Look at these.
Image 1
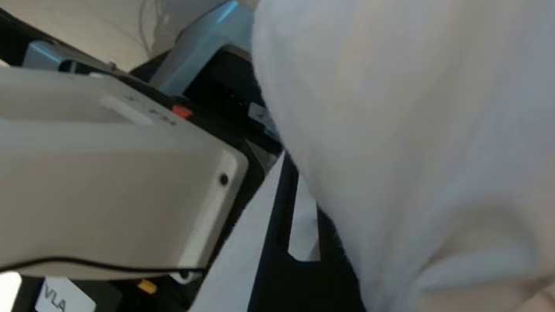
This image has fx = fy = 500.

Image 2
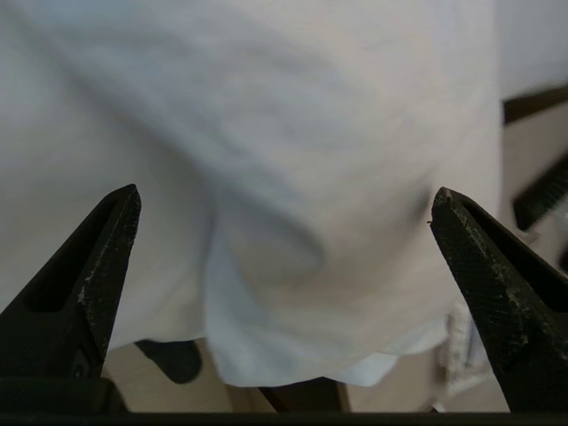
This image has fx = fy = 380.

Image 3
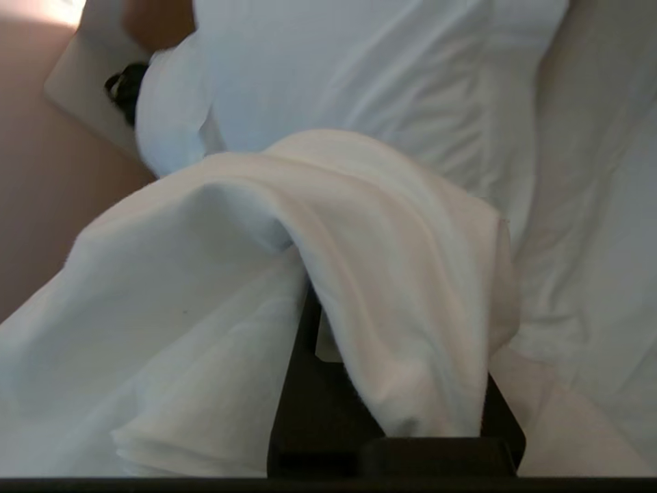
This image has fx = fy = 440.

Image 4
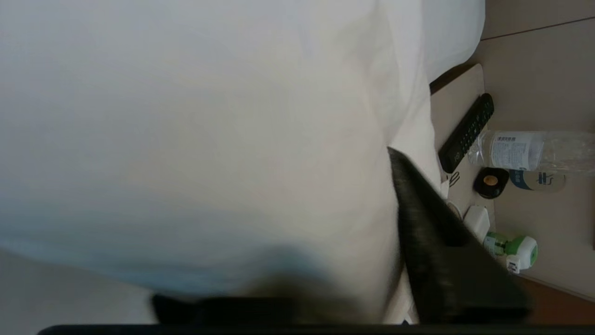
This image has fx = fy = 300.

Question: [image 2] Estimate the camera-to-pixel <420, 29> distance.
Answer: Approximately 125 millimeters.

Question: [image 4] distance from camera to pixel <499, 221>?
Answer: About 782 millimeters from the camera.

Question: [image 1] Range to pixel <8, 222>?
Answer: I'd estimate 330 millimeters.

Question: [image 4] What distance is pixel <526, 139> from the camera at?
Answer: It's about 550 millimeters away.

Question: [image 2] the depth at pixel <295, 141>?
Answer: Roughly 113 millimeters from the viewpoint.

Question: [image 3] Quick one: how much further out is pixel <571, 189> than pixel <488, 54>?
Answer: It's 81 millimeters deeper.

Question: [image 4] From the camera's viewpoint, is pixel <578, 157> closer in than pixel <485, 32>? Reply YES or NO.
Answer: YES.

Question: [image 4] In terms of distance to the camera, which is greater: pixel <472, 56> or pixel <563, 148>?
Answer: Pixel <472, 56> is the farther one.

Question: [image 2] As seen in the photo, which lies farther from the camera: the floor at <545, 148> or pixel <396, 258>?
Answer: I think the floor at <545, 148>.

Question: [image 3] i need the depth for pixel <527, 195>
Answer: I'd say 384 millimeters.

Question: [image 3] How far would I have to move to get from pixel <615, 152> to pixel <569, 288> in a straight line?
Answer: Somewhere around 138 millimeters.

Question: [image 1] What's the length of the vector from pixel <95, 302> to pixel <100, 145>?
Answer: My estimate is 250 millimeters.

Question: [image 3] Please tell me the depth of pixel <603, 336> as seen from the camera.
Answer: 375 millimeters or so.

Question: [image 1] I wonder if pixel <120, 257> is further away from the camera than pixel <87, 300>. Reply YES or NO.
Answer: NO.

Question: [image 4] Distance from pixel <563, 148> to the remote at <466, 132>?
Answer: Just about 152 millimeters.

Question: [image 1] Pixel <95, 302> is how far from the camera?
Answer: Its depth is about 550 millimeters.

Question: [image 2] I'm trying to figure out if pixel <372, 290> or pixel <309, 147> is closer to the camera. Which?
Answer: Pixel <309, 147> sits closer.

